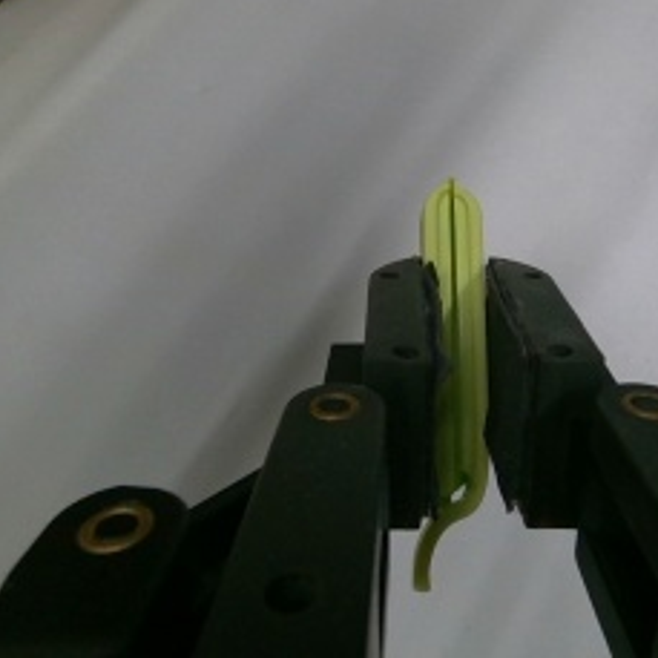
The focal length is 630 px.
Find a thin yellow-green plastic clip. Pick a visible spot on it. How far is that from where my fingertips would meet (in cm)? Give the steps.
Where the fingertips would meet: at (469, 324), depth ≈ 11.2 cm
Thin yellow-green plastic clip: at (452, 251), depth ≈ 9.8 cm
Forward = object depth - fingertip depth = 9.8 - 11.2 = -1.4 cm
Right of the fingertips ≈ -0.4 cm
Down from the fingertips ≈ -1.2 cm
Straight-line distance = sqrt(forward^2 + right^2 + down^2) = sqrt((-1.4)^2 + (-0.4)^2 + (-1.2)^2) = 1.9 cm
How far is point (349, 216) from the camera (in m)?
0.167
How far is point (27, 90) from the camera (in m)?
0.172
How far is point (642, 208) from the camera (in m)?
0.171
